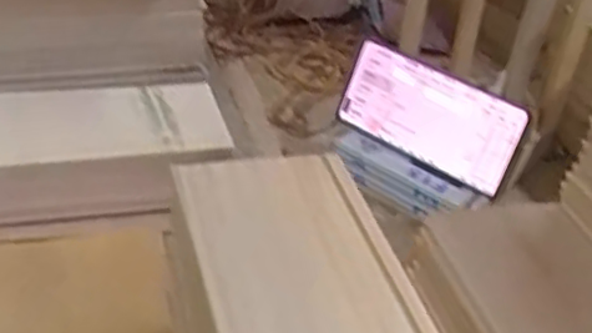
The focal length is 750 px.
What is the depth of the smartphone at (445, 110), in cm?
61.5
